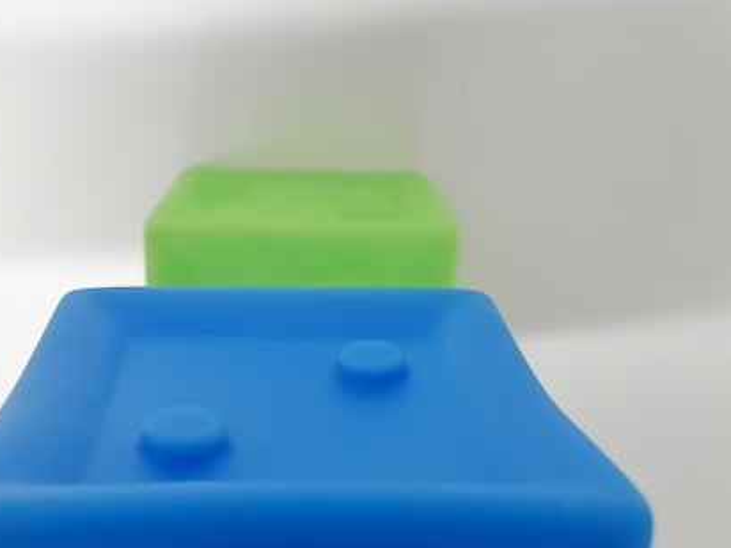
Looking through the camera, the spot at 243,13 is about 192 mm away.
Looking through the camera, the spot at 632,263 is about 211 mm away.
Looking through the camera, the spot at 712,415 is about 222 mm away.
